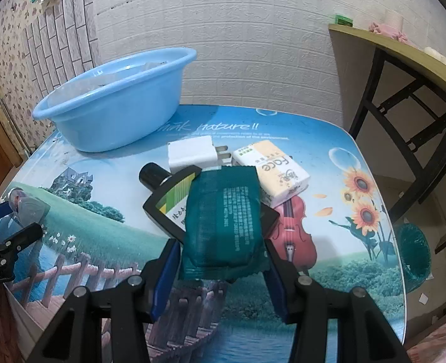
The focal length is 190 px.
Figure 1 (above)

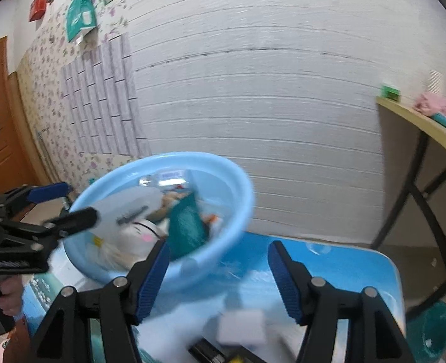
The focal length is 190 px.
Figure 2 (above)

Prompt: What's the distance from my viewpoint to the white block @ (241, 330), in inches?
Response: 5.6 in, roughly.

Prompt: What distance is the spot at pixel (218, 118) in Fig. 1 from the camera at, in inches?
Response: That's 10.6 in.

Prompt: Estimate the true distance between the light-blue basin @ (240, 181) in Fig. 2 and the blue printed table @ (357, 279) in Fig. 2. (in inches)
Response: About 8.3 in apart.

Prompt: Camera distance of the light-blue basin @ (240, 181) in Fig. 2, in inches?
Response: It's 9.5 in away.

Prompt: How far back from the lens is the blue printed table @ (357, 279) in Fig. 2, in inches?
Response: It's roughly 7.5 in from the lens.

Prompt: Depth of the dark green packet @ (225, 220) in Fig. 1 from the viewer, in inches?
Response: 4.4 in.

